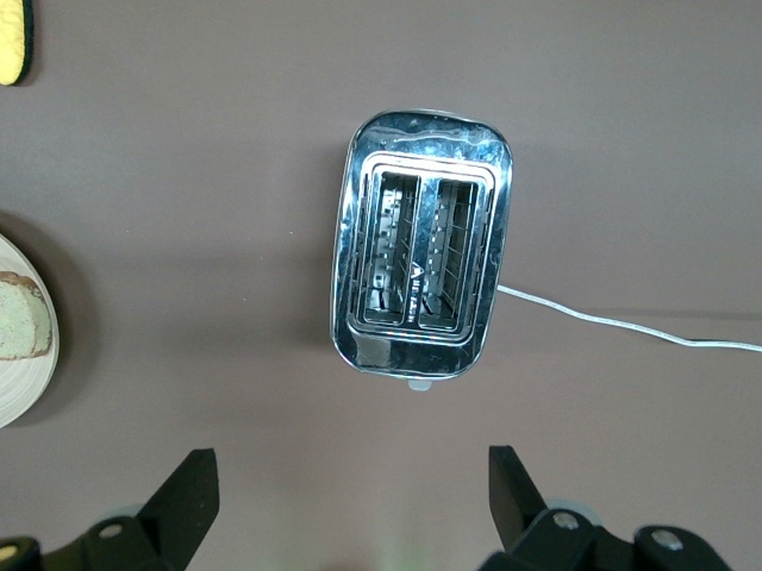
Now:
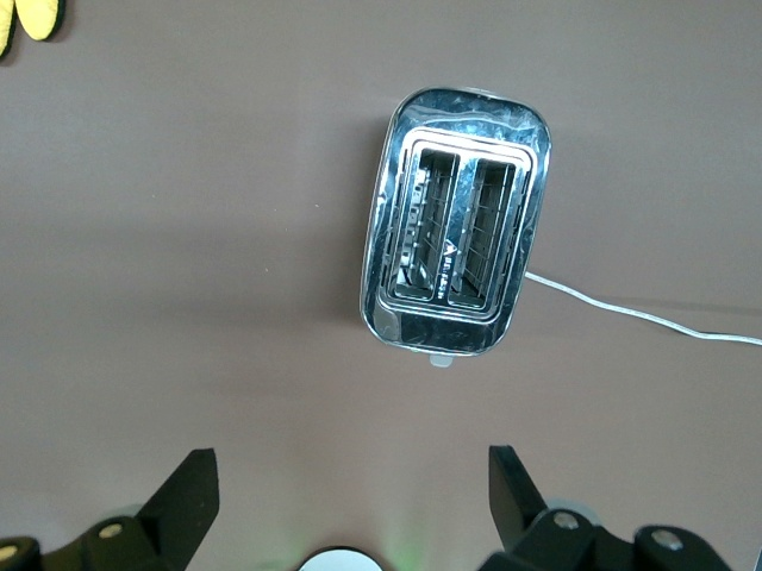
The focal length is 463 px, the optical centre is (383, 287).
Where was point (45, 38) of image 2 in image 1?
[13, 83]
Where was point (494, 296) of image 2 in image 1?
[466, 317]
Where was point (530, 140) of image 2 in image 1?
[490, 158]
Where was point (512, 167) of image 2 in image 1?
[475, 185]
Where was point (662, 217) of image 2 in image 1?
[640, 225]
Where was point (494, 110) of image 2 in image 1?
[452, 130]
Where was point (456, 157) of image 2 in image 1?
[418, 178]
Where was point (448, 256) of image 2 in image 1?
[416, 279]
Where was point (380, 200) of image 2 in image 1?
[343, 226]
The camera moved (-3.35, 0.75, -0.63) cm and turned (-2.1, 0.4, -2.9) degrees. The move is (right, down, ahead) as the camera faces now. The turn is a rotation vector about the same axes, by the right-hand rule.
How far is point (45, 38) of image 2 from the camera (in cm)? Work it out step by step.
Match in image 1: (13, 83)
Lens distortion: small
With the camera's turn undone = (13, 83) rotated by (2.1, -0.4, 2.9) degrees = (12, 42)
Disparity in x = 12 - 45 = -33 px
Pixels from centre = 12 - 383 = -371 px
Depth = (focal length * move right - pixels from centre * move ahead) / disparity = (463 * (-3.35) - (-371) * (-0.63)) / (-33) = (-1551.05 - 233.73) / (-33) = -1784.78 / (-33) = 54.1 cm
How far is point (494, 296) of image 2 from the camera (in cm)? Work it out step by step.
Match in image 1: (466, 317)
Lens distortion: small
With the camera's turn undone = (466, 317) rotated by (2.1, -0.4, 2.9) degrees = (461, 304)
Disparity in x = 461 - 494 = -33 px
Pixels from centre = 461 - 383 = 78 px
Depth = (focal length * move right - pixels from centre * move ahead) / disparity = (463 * (-3.35) - 78 * (-0.63)) / (-33) = (-1551.05 - (-49.14)) / (-33) = -1501.91 / (-33) = 45.5 cm
